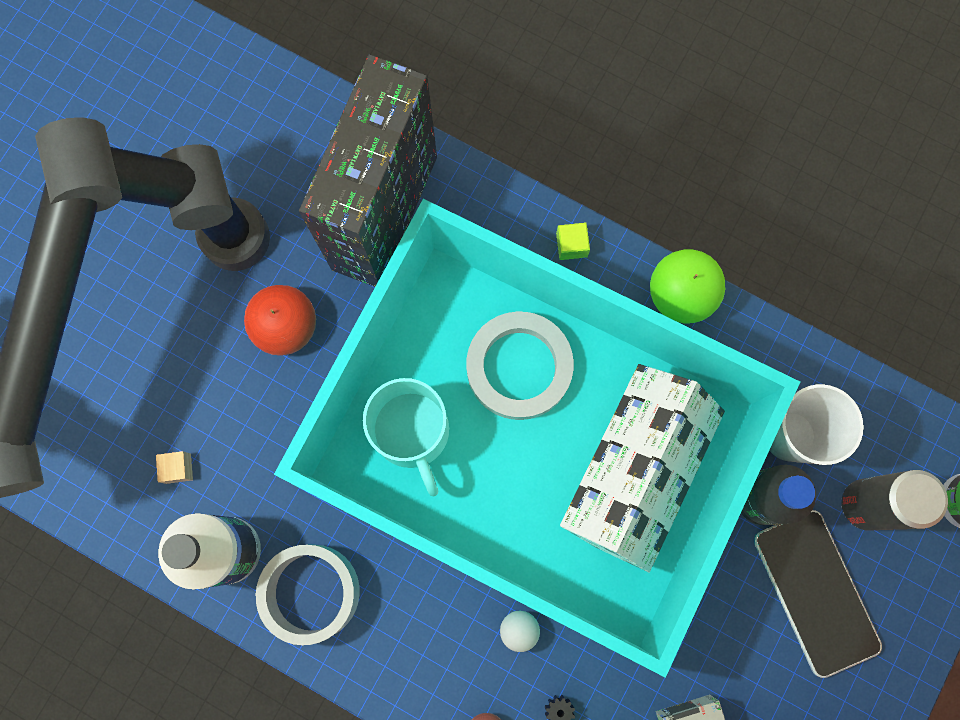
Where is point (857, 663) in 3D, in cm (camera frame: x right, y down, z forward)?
(37.8, 30.4, 100.9)

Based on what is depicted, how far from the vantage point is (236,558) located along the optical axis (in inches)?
36.96

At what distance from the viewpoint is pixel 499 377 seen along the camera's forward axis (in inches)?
42.01

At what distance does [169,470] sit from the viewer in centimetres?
102.6

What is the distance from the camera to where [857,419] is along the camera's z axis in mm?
959

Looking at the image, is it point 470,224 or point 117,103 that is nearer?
point 470,224

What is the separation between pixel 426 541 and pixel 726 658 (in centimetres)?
34.1

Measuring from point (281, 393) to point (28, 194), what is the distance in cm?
36.2

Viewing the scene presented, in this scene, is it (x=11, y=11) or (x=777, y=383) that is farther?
(x=11, y=11)

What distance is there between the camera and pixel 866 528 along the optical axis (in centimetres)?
101.7

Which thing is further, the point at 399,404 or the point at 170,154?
the point at 399,404

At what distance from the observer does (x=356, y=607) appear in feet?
3.362

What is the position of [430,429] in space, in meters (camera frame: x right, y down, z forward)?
(-0.052, 0.073, 1.053)

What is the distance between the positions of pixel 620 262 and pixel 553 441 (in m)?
0.209

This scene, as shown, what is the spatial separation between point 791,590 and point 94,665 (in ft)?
4.040

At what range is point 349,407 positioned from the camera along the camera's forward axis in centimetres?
106.2

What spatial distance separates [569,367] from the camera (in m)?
1.044
